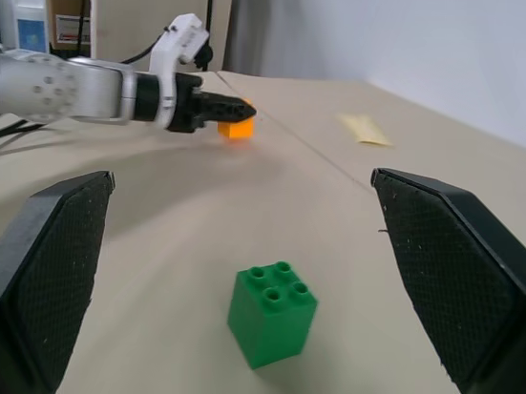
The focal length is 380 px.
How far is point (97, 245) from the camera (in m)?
0.091
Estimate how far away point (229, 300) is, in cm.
22.9
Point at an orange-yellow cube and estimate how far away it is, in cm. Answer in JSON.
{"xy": [234, 127], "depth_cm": 43.7}
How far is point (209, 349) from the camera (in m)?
0.198
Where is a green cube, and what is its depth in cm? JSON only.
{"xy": [272, 311], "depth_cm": 17.5}
